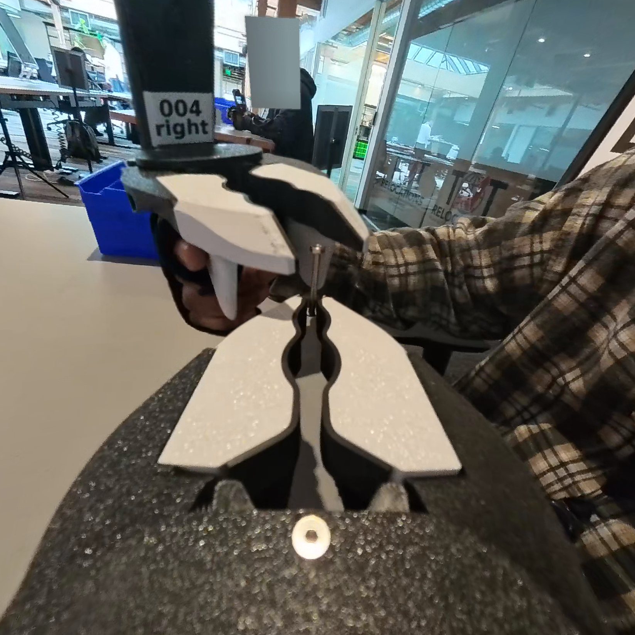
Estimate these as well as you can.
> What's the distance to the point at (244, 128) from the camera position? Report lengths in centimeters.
178.8 centimeters
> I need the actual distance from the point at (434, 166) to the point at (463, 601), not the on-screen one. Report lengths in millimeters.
3506 millimeters
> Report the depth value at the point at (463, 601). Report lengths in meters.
0.043 meters
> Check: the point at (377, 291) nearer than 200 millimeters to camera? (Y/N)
N
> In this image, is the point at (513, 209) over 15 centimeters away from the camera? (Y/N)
Y
